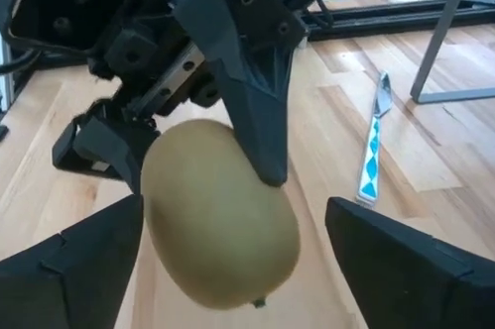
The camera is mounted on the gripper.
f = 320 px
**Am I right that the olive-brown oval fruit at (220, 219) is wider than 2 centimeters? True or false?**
True.

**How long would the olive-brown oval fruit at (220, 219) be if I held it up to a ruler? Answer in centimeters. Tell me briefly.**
6.3 centimeters.

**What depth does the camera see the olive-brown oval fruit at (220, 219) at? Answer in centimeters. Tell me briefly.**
It's 9.4 centimeters away.

